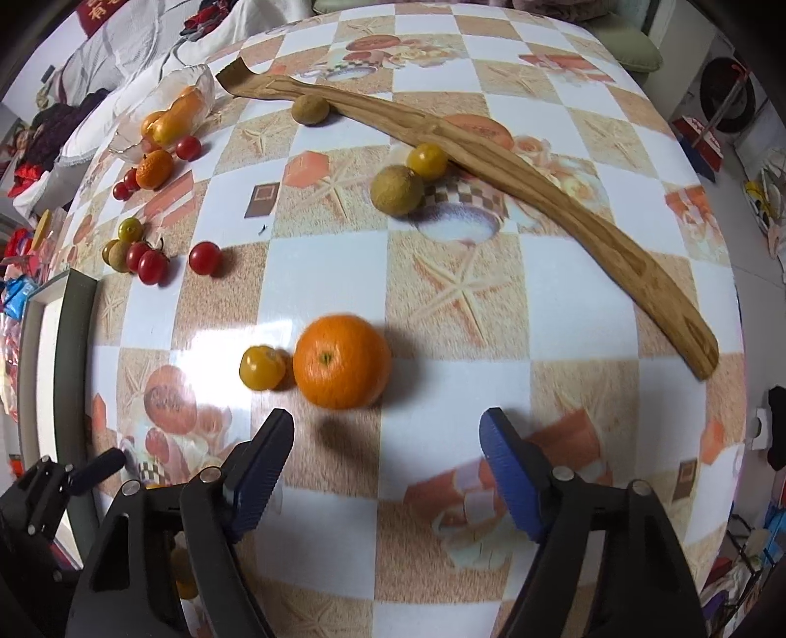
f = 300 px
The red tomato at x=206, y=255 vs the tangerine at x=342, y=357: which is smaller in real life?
The red tomato.

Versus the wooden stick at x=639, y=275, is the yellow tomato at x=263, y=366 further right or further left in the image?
Left.

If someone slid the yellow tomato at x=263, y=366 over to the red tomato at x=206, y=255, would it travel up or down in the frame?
Up.

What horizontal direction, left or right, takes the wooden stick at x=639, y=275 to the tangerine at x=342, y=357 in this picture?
Left.

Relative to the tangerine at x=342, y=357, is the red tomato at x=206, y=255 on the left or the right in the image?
Left.

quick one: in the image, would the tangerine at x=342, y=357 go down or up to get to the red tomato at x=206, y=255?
Up.

